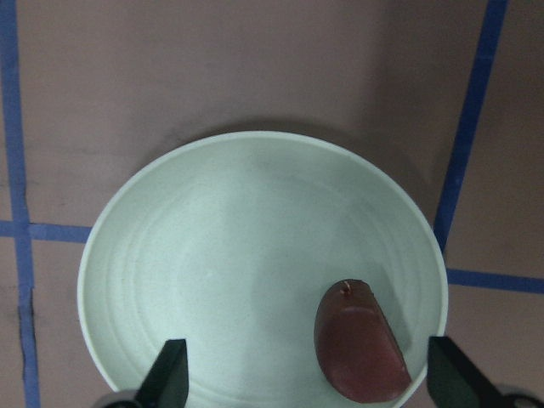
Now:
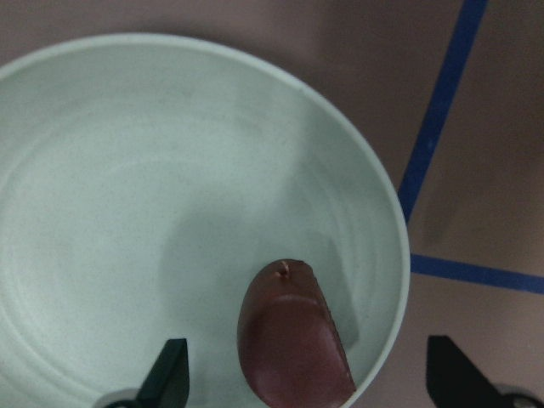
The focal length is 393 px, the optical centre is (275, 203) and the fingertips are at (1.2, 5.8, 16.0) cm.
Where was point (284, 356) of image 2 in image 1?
[352, 355]
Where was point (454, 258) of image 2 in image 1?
[489, 271]
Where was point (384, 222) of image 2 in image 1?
[423, 246]
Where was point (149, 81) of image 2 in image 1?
[239, 158]
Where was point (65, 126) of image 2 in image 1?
[184, 193]
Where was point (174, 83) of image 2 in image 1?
[257, 158]
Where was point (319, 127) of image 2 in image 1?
[364, 179]
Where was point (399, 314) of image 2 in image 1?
[443, 320]
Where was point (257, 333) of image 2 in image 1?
[329, 338]
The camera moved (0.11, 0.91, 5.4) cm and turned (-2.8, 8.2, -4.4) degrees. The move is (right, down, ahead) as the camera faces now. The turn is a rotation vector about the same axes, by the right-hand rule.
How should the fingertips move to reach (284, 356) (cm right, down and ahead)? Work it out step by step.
Match in image 1: (352, 355)
Lens distortion: small
Without the rotation = (352, 355) rotated by (2.8, -8.2, 4.4) degrees = (283, 334)
Disparity in y = 334 − 356 = -22 px
Pixels from centre = 334 − 203 = 131 px
Depth = (focal length × move down − pixels from centre × move ahead) ÷ disparity = (393 × 0.91 − 131 × 5.4) ÷ (-22) = (357.63 − 707.4) ÷ (-22) = -349.77 ÷ (-22) = 15.9 cm
Right of the camera = (x − centre x) × depth ÷ focal length = (284 − 275) × 15.9 ÷ 393 = 0.4 cm
Down from the camera = (y − centre y) × depth ÷ focal length = (356 − 203) × 15.9 ÷ 393 = 6.2 cm
From the fingertips = (right, down, depth) − fingertips = (0.4, 6.2, 15.9) − (1.2, 5.8, 16.0) = (-0.8, 0.4, -0.1) cm
Between the fingers? yes
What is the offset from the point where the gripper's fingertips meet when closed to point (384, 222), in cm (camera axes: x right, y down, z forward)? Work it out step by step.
Match in image 1: (423, 246)
Lens distortion: small
Without the rotation = (423, 246) rotated by (2.8, -8.2, 4.4) degrees = (358, 234)
Disparity in x = 358 − 384 = -26 px
Pixels from centre = 358 − 275 = 83 px
Depth = (focal length × move right − pixels from centre × move ahead) ÷ disparity = (393 × 0.11 − 83 × 5.4) ÷ (-26) = (43.23 − 448.2) ÷ (-26) = -404.97 ÷ (-26) = 15.6 cm
Right of the camera = (x − centre x) × depth ÷ focal length = (384 − 275) × 15.6 ÷ 393 = 4.3 cm
Down from the camera = (y − centre y) × depth ÷ focal length = (222 − 203) × 15.6 ÷ 393 = 0.8 cm
From the fingertips = (right, down, depth) − fingertips = (4.3, 0.8, 15.6) − (1.2, 5.8, 16.0) = (3.1, -5.0, -0.4) cm
Between the fingers? no
